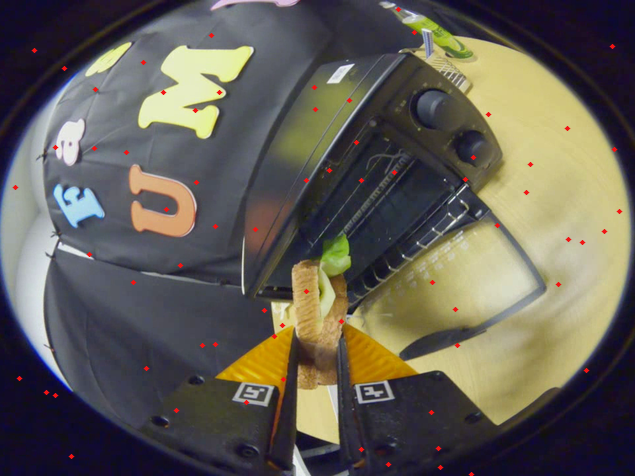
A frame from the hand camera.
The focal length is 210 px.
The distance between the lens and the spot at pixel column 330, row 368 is 0.11 meters.
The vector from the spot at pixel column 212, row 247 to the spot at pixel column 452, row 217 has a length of 0.78 meters.
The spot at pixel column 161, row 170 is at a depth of 0.51 meters.
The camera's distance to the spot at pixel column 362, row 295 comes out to 0.29 meters.
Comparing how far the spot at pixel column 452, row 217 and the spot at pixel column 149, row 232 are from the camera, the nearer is the spot at pixel column 452, row 217.
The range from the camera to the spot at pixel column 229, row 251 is 0.76 meters.
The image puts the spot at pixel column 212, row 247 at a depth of 0.74 meters.
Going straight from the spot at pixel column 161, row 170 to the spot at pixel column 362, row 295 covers 0.70 meters.
